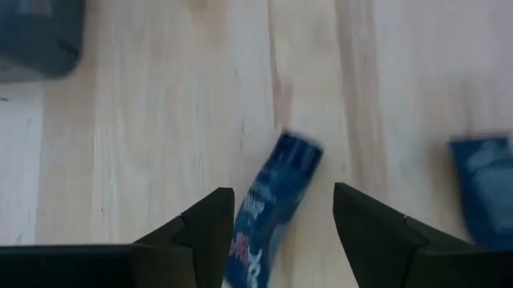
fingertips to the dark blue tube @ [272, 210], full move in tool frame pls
left: 2 mm / down: 27 mm / forward: 28 mm

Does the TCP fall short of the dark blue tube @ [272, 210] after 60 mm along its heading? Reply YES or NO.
NO

